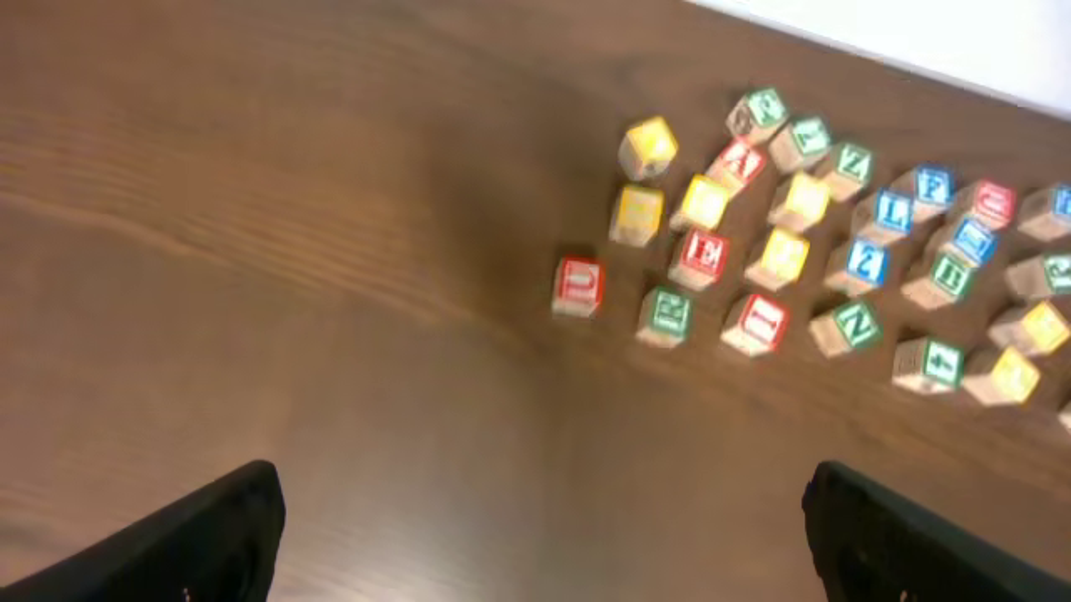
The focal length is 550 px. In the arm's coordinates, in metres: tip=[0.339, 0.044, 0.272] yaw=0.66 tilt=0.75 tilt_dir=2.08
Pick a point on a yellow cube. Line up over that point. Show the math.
Yellow cube: at (705, 203)
Going straight down, the gripper lands at: (480, 468)
Error right in the picture ≈ 0.157 m
Error up in the picture ≈ 0.189 m
Picture right, in the arm's axes = (cos(yaw), sin(yaw)) = (cos(0.66), sin(0.66)) = (0.790, 0.613)
Picture up, in the arm's axes = (-sin(yaw), cos(yaw)) = (-0.613, 0.790)
Move = error right × picture right + error up × picture up = 0.157 × (0.790, 0.613) + 0.189 × (-0.613, 0.790) = (0.008, 0.246) m
New position = tip + move = (0.339, 0.044) + (0.008, 0.246) = (0.347, 0.290) m
Distance to move = √(0.008² + 0.246²) = 0.246 m
Lined up already (within 0.02 m)? 0.246 ≥ 0.02, so no
